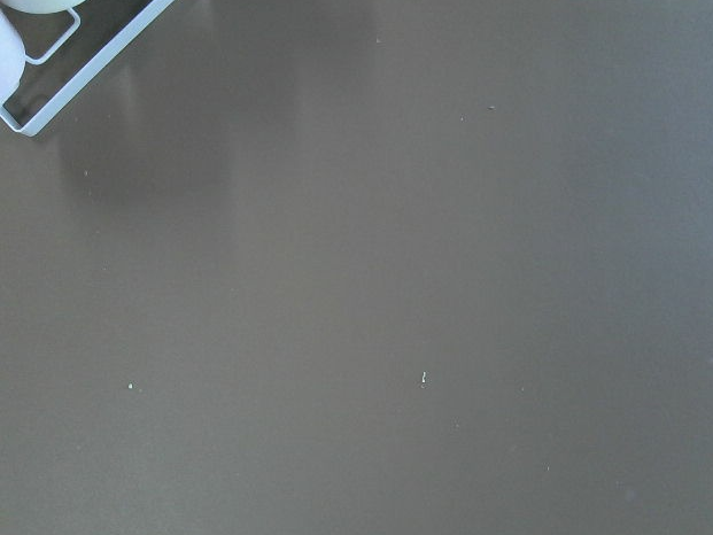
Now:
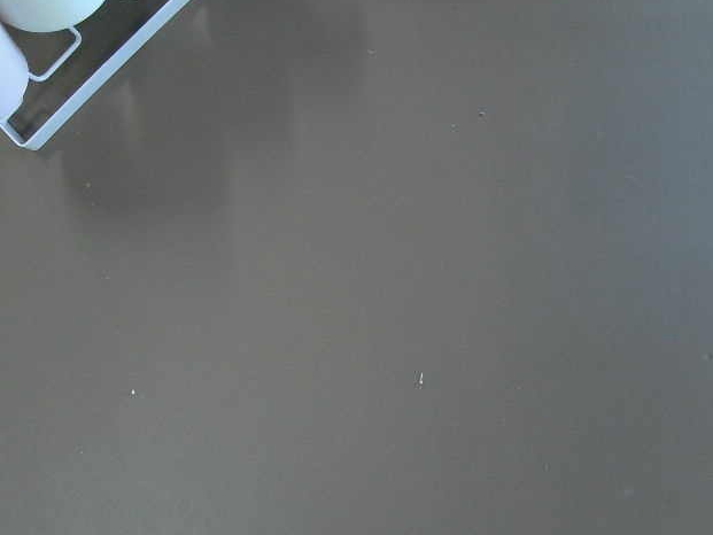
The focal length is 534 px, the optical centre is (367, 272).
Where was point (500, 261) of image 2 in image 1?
[507, 259]
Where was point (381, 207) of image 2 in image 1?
[387, 201]
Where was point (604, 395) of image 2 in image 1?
[609, 397]
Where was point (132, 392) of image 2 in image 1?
[130, 385]
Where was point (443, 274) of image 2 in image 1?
[449, 272]
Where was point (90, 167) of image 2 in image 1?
[88, 154]
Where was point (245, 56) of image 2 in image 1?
[249, 43]
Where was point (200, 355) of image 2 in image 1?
[199, 349]
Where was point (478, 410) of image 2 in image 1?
[481, 410]
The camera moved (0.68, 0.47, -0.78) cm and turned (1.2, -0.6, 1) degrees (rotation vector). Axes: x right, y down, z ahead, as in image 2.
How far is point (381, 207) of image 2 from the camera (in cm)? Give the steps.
In image 1: (387, 201)
Lens distortion: small
Corrected for the turn = (387, 201) rotated by (-1.2, 0.6, -1) degrees = (391, 212)
Parallax in x = 391 - 381 = 10 px
Pixels from centre = 391 - 367 = 24 px
Depth = (focal length * move right - pixels from centre * move ahead) / parallax = (534 * 0.68 - 24 * (-0.78)) / 10 = (363.12 - (-18.72)) / 10 = 381.84 / 10 = 38.2 cm
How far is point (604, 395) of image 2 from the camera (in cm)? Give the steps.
In image 1: (609, 397)
Lens distortion: small
Corrected for the turn = (609, 397) rotated by (-1.2, 0.6, -1) degrees = (619, 405)
Parallax in x = 619 - 604 = 15 px
Pixels from centre = 619 - 367 = 252 px
Depth = (focal length * move right - pixels from centre * move ahead) / parallax = (534 * 0.68 - 252 * (-0.78)) / 15 = (363.12 - (-196.56)) / 15 = 559.68 / 15 = 37.3 cm
